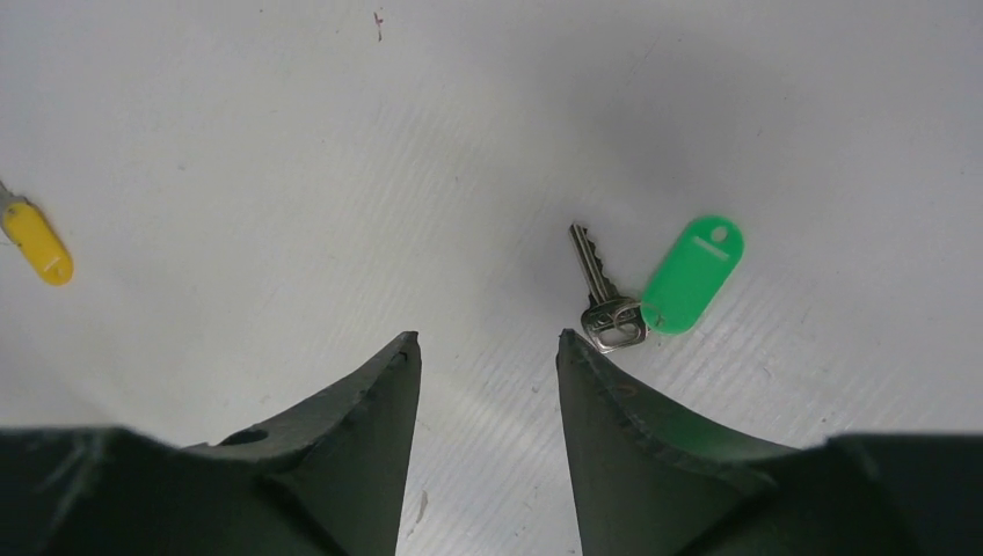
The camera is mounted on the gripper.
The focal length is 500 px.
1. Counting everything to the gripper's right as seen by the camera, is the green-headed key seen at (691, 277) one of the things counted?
yes
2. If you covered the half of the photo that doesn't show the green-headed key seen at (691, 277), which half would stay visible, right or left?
right
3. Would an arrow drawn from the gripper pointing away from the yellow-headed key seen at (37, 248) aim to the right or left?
right
